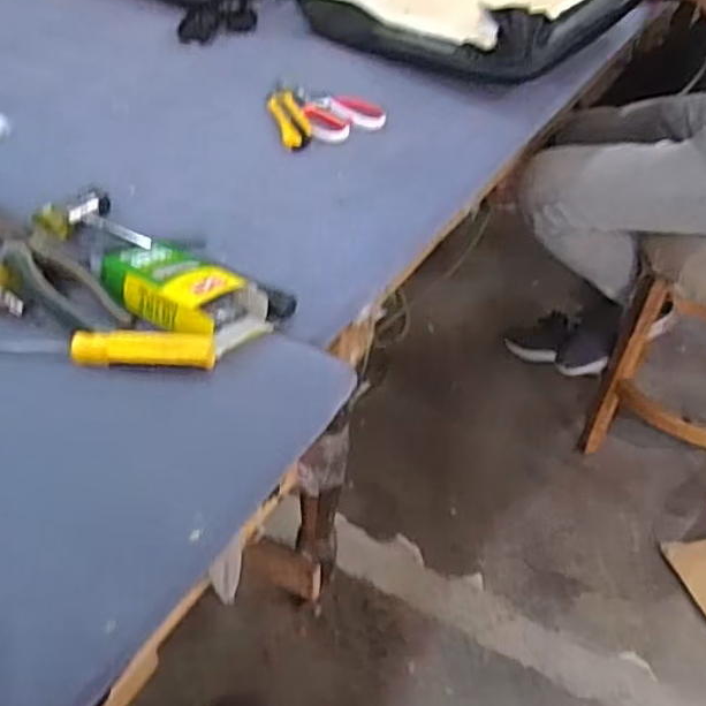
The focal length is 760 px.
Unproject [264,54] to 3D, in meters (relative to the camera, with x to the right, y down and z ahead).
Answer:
(-0.137, -0.460, 1.205)

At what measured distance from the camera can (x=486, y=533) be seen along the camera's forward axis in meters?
1.402

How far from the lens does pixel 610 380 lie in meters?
1.500

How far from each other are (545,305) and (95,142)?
4.539 ft

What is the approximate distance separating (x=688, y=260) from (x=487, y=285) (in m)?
0.793

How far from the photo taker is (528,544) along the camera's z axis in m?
1.390

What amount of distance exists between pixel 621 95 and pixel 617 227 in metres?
1.000

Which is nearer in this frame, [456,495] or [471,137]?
[471,137]

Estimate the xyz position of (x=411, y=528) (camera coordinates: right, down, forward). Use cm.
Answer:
(11.1, 33.0, 140.0)

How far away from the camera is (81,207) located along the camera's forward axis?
78.9cm

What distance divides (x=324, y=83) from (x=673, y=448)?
0.982 m

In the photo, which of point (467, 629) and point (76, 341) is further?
point (467, 629)

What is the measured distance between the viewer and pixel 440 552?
1.370 meters

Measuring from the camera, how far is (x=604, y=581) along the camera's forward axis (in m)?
1.339

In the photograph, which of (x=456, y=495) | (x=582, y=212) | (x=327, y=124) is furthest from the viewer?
(x=456, y=495)

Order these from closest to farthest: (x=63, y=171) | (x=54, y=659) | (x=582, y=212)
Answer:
(x=54, y=659) < (x=63, y=171) < (x=582, y=212)

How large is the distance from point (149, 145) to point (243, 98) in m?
0.189

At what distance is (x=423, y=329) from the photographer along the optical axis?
1901mm

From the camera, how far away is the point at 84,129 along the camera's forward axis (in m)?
0.961

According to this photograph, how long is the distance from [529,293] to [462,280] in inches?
7.29

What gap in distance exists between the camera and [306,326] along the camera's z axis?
2.316 feet

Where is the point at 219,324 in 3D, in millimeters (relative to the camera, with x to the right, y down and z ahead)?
(-119, -25, 677)

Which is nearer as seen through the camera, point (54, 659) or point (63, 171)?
point (54, 659)
